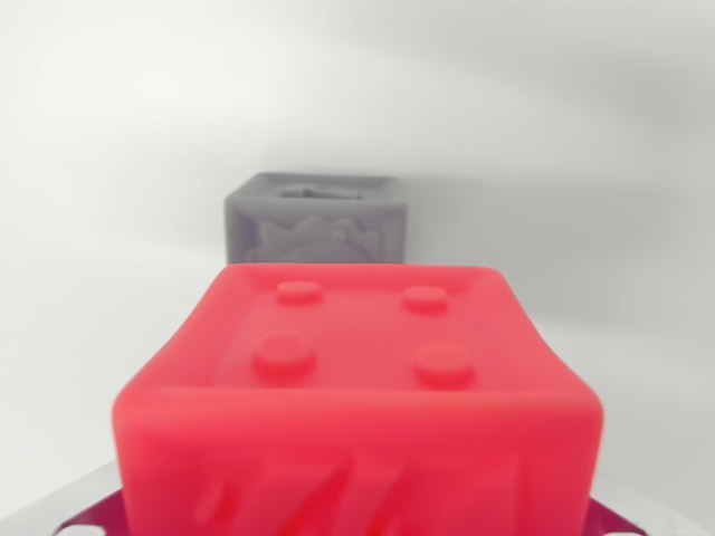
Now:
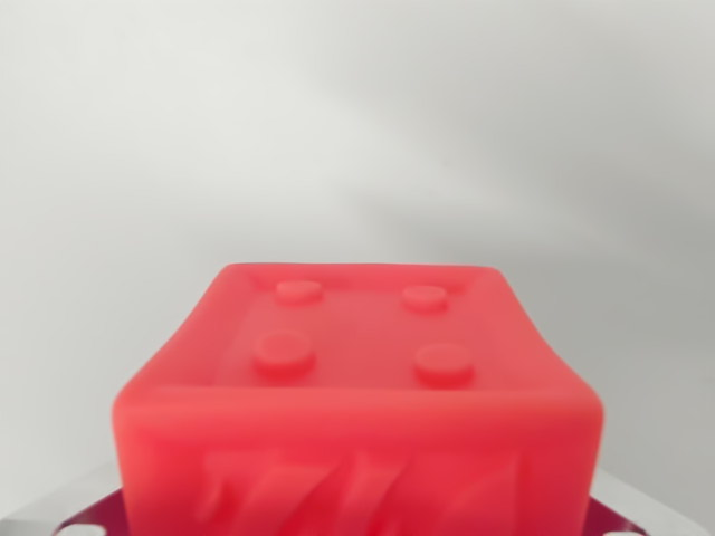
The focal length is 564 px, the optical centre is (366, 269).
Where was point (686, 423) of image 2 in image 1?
out of view
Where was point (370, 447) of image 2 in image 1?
moved
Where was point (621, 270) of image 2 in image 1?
out of view
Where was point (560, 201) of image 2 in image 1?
out of view
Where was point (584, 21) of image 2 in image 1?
out of view
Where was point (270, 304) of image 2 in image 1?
moved
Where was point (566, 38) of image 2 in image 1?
out of view
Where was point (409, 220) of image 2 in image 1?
out of view
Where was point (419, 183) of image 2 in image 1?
out of view
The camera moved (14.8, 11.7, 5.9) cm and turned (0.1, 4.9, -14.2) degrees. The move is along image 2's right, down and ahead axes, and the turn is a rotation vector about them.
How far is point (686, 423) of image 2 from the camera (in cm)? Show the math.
Match in image 1: out of view, so can't triangulate
Depth by eye ≈ 21.9 cm
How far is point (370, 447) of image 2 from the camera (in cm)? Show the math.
Match in image 1: it moved, so can't triangulate
Depth by eye ≈ 6.7 cm
